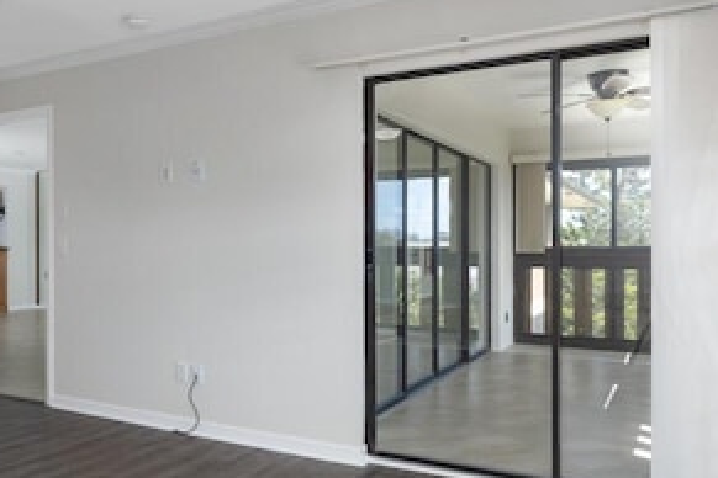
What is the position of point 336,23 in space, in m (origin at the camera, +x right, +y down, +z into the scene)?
(-0.15, -1.16, 3.84)

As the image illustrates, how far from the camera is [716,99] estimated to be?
10.0 feet

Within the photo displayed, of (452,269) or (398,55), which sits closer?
(398,55)

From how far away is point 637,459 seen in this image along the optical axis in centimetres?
394

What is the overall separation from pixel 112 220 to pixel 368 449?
7.30ft

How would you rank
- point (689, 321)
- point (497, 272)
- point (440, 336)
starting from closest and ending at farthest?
point (689, 321) → point (440, 336) → point (497, 272)

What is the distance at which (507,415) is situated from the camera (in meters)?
4.82

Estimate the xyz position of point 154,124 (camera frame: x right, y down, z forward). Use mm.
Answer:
(-1327, -736, 4349)

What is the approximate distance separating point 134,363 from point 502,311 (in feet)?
14.1

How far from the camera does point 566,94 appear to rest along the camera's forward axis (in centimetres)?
510

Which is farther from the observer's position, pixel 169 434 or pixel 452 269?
pixel 452 269

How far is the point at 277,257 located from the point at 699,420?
2106 mm

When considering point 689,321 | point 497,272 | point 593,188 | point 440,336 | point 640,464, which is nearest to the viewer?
point 689,321

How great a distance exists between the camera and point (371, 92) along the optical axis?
3.80 metres

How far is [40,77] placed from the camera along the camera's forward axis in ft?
15.8

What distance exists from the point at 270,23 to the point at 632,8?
182cm

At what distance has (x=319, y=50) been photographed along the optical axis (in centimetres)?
387

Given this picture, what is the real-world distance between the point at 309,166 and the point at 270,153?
0.27 m

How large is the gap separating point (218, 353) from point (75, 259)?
4.47 ft

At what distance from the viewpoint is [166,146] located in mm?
4299

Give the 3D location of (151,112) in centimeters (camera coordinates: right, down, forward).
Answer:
(-135, -82, 436)

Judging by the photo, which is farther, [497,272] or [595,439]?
[497,272]

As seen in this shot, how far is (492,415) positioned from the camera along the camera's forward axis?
481cm
